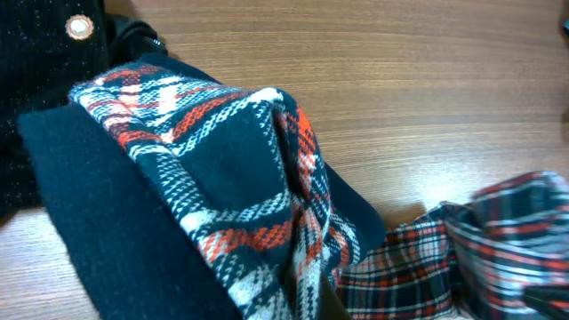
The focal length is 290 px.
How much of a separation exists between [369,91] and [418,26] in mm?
137

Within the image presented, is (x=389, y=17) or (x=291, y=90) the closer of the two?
(x=291, y=90)

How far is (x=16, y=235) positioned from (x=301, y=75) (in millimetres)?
336

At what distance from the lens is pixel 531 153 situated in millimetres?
404

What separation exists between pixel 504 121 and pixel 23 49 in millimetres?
557

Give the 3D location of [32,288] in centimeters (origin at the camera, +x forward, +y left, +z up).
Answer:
(26.1, 23.1, -11.7)

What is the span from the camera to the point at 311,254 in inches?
3.00

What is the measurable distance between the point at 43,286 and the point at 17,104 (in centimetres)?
16.5

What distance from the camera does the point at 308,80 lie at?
0.358 m

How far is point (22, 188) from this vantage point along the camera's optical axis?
0.803 feet

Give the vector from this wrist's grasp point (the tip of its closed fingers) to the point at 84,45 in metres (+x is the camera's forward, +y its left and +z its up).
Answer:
(0.151, 0.173, 0.133)

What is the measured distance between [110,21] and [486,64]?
488 millimetres

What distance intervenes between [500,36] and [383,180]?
12.33 inches

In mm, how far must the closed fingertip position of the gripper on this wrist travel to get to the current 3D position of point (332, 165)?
254

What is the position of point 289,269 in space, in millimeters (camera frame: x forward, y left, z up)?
(76, -1, -29)

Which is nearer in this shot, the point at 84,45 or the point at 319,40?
the point at 84,45

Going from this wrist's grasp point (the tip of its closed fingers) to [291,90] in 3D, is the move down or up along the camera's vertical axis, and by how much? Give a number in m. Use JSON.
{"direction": "up", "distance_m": 0.120}

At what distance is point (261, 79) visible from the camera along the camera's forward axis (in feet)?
1.136

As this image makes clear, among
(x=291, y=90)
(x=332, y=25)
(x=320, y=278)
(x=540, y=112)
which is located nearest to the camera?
(x=320, y=278)

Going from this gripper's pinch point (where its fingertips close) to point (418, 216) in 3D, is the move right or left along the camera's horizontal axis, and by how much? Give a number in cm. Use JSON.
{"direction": "right", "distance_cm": 16.3}

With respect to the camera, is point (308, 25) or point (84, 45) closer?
point (84, 45)

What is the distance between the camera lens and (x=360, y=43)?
0.385 metres

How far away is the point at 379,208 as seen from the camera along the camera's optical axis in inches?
13.47

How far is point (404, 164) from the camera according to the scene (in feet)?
1.183

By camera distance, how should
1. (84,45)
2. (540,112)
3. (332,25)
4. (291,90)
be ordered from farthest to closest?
(540,112) > (332,25) > (291,90) > (84,45)

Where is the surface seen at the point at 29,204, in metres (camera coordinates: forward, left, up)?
(0.254, 0.228, -0.039)

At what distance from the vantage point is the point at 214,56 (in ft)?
1.118
